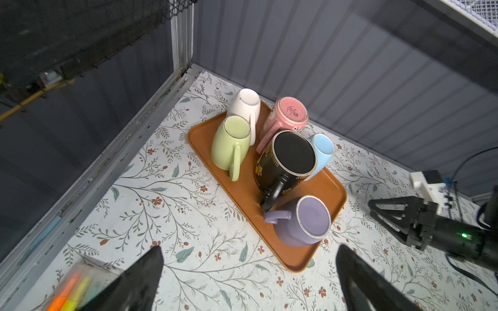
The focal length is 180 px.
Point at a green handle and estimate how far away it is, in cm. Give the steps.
Pixel: (236, 163)
Edges: (233, 181), (237, 143)
Apparent size = √((237 − 233)² + (181 − 143)²) = 38 px
Actual size ≈ 8.0 cm
Depth = focal length × actual size / apparent size = 180 × 8.0 / 38 = 37.9 cm
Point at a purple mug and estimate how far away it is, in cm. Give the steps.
Pixel: (301, 221)
Edges: (276, 234), (327, 209)
Apparent size = √((327 − 276)² + (234 − 209)²) = 57 px
Actual size ≈ 11.3 cm
Depth = focal length × actual size / apparent size = 180 × 11.3 / 57 = 35.7 cm
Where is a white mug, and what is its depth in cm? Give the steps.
Pixel: (244, 107)
Edges: (227, 113), (258, 118)
Apparent size = √((258 − 227)² + (118 − 113)²) = 31 px
Actual size ≈ 7.3 cm
Depth = focal length × actual size / apparent size = 180 × 7.3 / 31 = 42.4 cm
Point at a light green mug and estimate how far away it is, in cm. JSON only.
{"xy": [232, 136], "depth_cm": 33.2}
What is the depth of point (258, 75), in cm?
56.0
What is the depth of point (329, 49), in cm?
45.2
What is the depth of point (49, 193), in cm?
30.4
